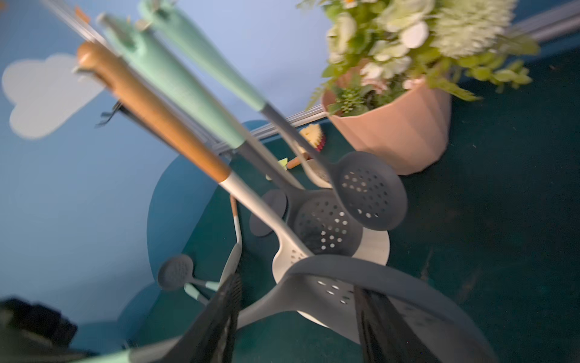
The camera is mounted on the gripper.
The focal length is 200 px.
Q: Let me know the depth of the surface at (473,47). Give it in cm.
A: Around 20.8 centimetres.
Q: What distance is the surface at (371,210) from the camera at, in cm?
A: I'd say 25.9 centimetres.
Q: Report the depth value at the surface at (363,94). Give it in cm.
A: It's 31.7 centimetres away.
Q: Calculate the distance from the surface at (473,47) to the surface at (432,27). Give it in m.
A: I get 0.049 metres.
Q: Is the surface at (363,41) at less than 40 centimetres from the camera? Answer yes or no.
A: yes
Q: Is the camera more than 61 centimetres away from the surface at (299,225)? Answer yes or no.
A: no
